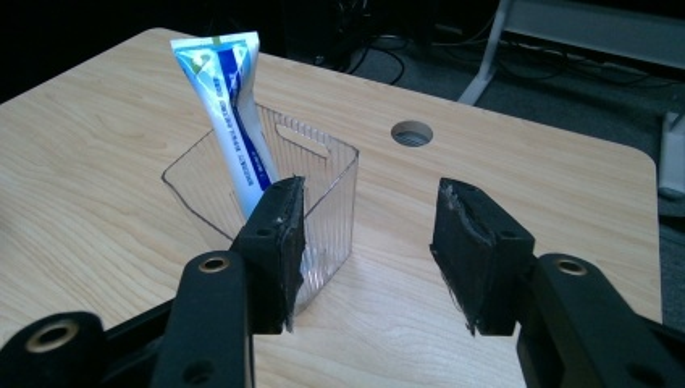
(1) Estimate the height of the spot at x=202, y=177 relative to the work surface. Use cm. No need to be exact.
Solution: It's 8 cm up.
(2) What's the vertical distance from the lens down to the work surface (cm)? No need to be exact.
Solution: The camera is at 27 cm.
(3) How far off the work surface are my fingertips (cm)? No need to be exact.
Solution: I'd estimate 18 cm.
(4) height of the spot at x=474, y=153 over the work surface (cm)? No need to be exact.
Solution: Its height is 0 cm.
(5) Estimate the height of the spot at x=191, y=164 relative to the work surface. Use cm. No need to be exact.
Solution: Its height is 10 cm.
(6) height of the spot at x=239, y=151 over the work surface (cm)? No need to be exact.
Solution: Its height is 12 cm.
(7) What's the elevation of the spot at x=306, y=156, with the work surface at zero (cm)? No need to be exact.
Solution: It's 9 cm up.
